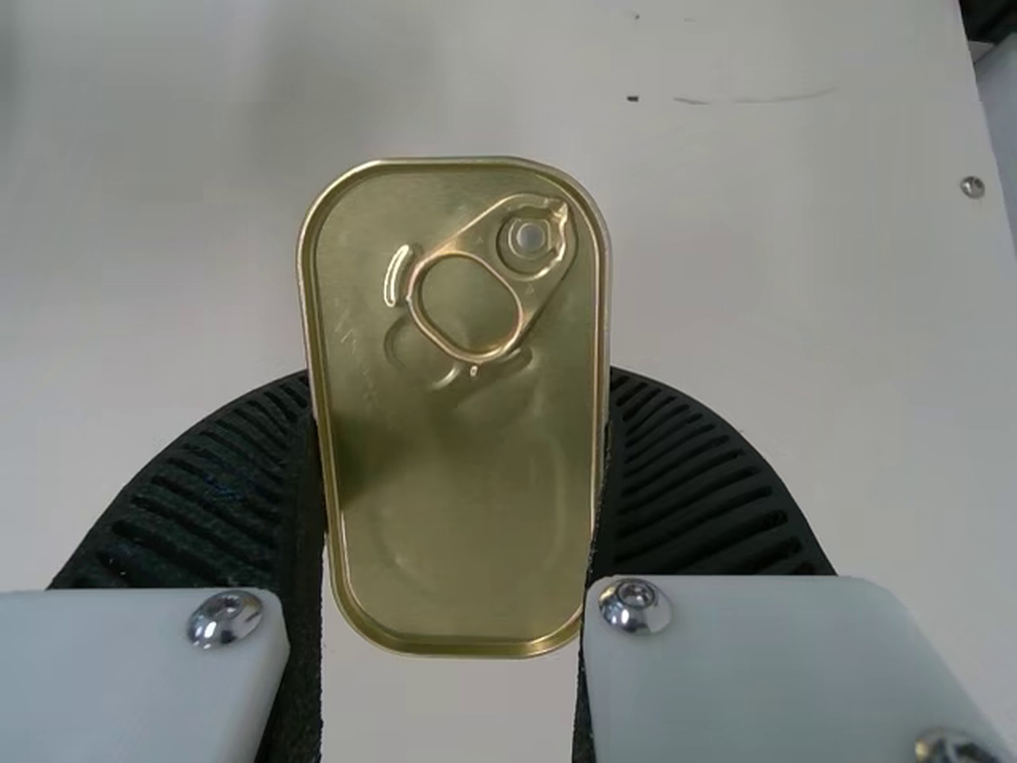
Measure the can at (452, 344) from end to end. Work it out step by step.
True span ~ 8.7 cm
Edge pixels: (452, 159), (452, 654)
Span in the image = 654 - 159 = 495 px
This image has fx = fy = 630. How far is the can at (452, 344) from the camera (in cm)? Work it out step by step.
Distance from the camera = focal length * true span / span in the image = 630 * 8.7 / 495 = 11.1 cm
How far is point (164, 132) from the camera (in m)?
0.329
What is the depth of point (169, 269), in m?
0.307
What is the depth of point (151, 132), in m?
0.328
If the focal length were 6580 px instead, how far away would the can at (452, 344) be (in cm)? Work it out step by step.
Distance from the camera = focal length * true span / span in the image = 6580 * 8.7 / 495 = 115.6 cm
